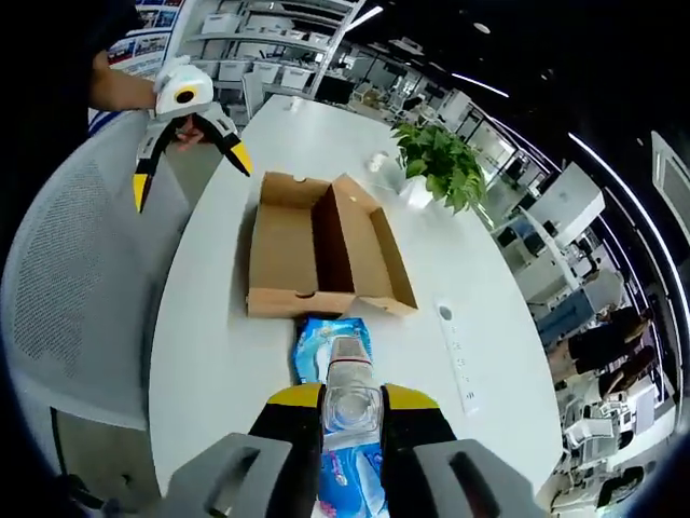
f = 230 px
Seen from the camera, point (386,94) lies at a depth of 439.6 centimetres.
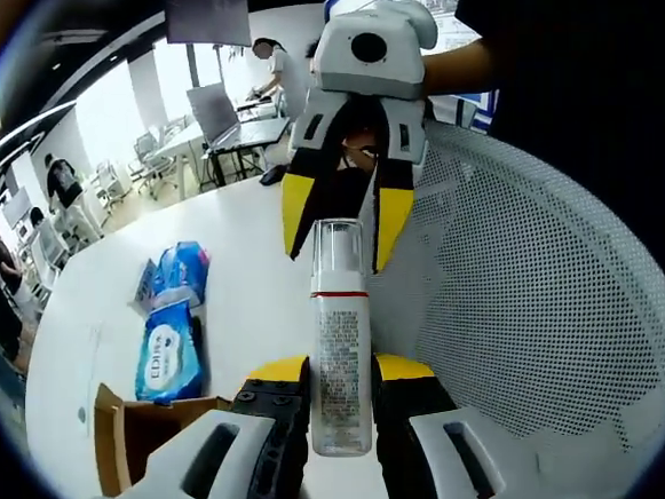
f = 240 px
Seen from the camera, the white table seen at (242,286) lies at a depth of 39.8 centimetres.
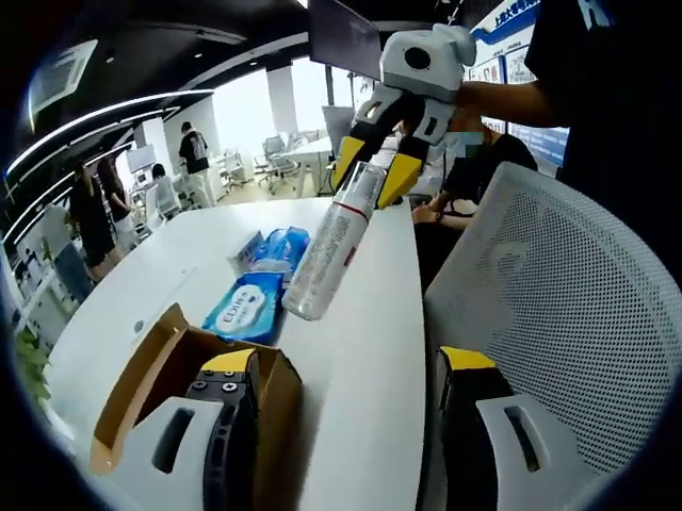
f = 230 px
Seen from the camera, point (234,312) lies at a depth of 32.9 centimetres.
